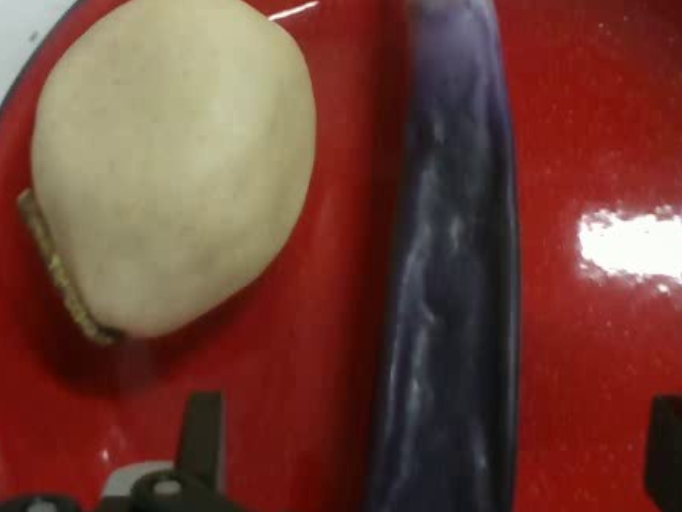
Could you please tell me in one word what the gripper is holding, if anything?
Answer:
Nothing
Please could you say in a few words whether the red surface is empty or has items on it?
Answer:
It has items on it
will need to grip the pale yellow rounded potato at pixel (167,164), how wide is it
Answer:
about 8.0 cm
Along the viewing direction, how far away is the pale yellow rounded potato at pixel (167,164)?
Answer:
about 22.2 cm
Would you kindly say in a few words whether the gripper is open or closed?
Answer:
It is open
